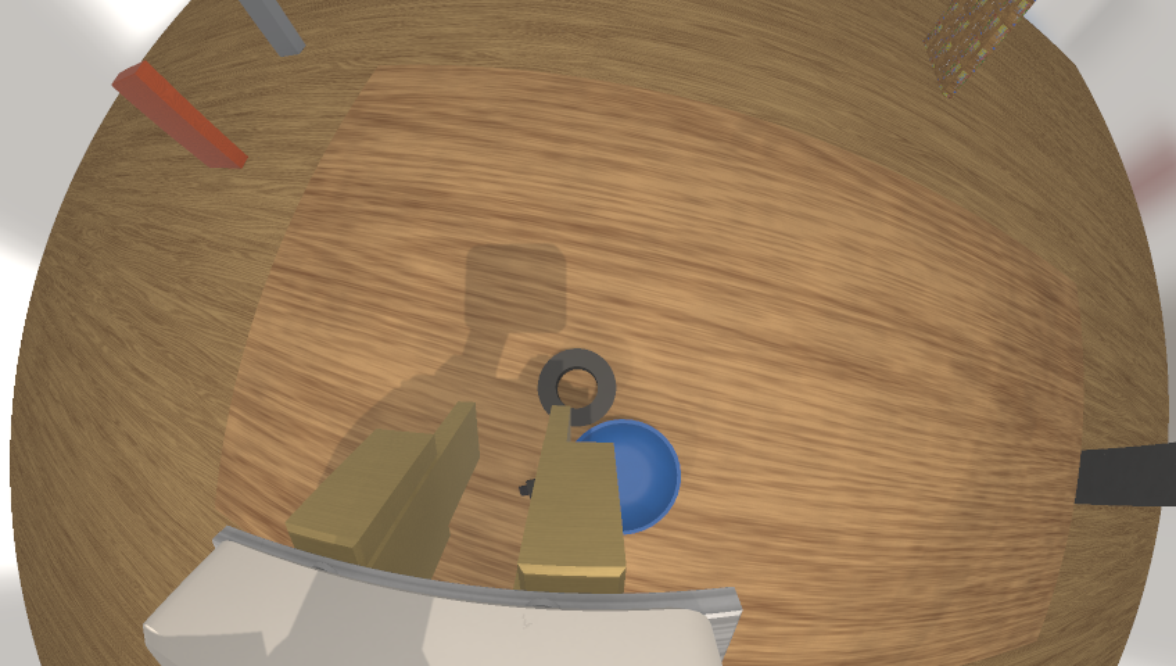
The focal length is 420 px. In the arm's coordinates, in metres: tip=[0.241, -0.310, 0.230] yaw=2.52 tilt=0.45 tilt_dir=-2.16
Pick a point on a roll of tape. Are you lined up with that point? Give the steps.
Roll of tape: at (578, 362)
Spot straight below the gripper: (561, 427)
Gap right in the image ≈ 0.012 m
Gap up in the image ≈ 0.050 m
Image right, in the arm's axes = (cos(yaw), sin(yaw)) = (cos(2.52), sin(2.52)) = (-0.813, 0.582)
Image up, in the arm's axes = (-sin(yaw), cos(yaw)) = (-0.582, -0.813)
Move = gap right · image right + gap up · image up = 0.012 · (-0.813, 0.582) + 0.050 · (-0.582, -0.813) = (-0.039, -0.034) m
Goal = tip + move = (0.241, -0.310) + (-0.039, -0.034) = (0.202, -0.344) m
Length of the move = √((-0.039)² + (-0.034)²) = 0.052 m
Lined up (within 0.02 m)? 0.052 ≥ 0.02, so no
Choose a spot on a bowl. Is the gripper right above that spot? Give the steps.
Bowl: at (640, 471)
Spot straight below the gripper: (561, 427)
Gap right in the image ≈ 0.062 m
Gap up in the image ≈ -0.033 m
Image right, in the arm's axes = (cos(yaw), sin(yaw)) = (cos(2.52), sin(2.52)) = (-0.813, 0.582)
Image up, in the arm's axes = (-sin(yaw), cos(yaw)) = (-0.582, -0.813)
Move = gap right · image right + gap up · image up = 0.062 · (-0.813, 0.582) + (-0.033) · (-0.582, -0.813) = (-0.031, 0.063) m
Goal = tip + move = (0.241, -0.310) + (-0.031, 0.063) = (0.210, -0.247) m
Length of the move = √((-0.031)² + 0.063²) = 0.070 m
Lined up (within 0.02 m)? 0.070 ≥ 0.02, so no
